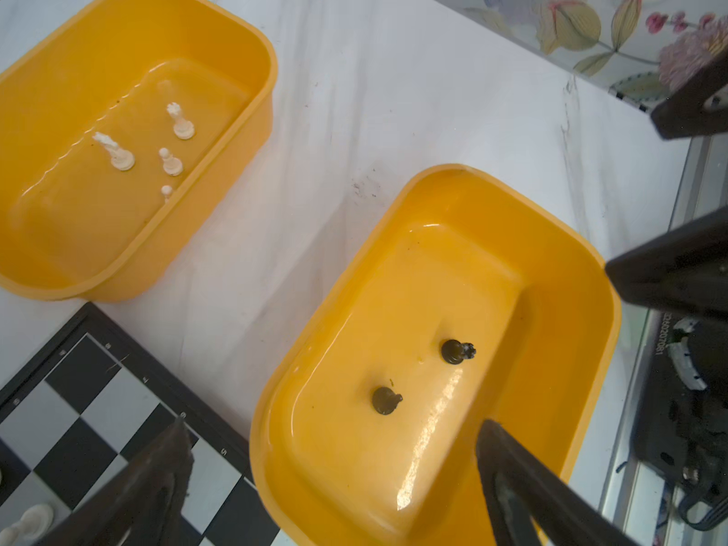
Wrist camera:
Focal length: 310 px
Input: Give the straight-line distance between the yellow tub @ [471, 268] and the tool tip. No need to be exact. Spell it out.
Output: twenty-two centimetres
